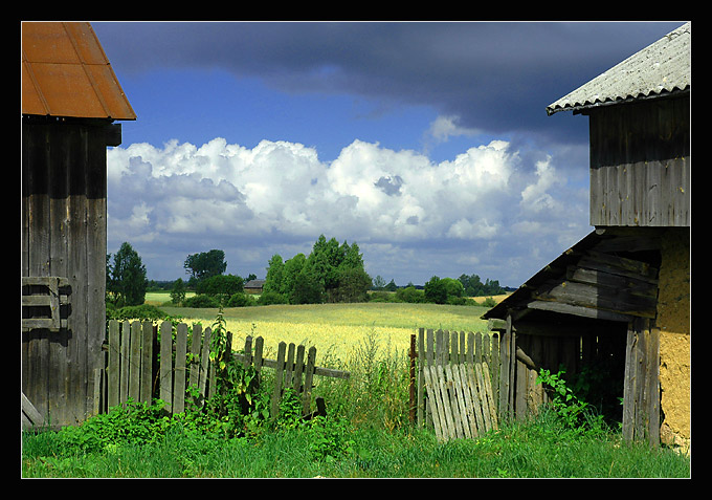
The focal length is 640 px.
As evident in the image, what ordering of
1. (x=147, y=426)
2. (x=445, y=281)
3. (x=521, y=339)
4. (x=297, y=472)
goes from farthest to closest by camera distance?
(x=445, y=281), (x=521, y=339), (x=147, y=426), (x=297, y=472)

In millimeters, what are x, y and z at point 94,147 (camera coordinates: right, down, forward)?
(-4367, -1715, 10758)

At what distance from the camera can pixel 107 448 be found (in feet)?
30.5

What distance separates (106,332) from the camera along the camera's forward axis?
36.0 ft

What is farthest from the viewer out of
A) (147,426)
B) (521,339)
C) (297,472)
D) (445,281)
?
(445,281)

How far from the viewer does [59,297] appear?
10531 mm

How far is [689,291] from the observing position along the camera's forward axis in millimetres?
9641

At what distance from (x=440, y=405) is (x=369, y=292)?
193ft

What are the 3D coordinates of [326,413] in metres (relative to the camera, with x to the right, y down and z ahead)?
(-0.49, 2.67, 10.53)

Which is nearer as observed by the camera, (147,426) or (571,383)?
(147,426)

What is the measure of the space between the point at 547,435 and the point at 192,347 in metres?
6.06

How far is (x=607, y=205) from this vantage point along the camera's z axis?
10234 millimetres

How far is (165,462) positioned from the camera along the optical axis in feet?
28.1

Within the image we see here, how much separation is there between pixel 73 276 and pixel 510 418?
315 inches

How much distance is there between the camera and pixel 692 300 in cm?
911

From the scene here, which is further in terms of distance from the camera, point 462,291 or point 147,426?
point 462,291

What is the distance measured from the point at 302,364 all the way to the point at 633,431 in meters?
5.40

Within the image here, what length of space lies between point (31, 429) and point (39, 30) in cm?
685

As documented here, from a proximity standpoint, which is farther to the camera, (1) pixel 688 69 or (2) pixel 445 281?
(2) pixel 445 281

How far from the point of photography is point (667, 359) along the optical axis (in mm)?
9828

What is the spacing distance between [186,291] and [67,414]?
176 ft

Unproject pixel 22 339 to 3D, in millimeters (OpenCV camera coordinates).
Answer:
(-5417, 1446, 10453)

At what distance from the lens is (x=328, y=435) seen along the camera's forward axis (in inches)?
377
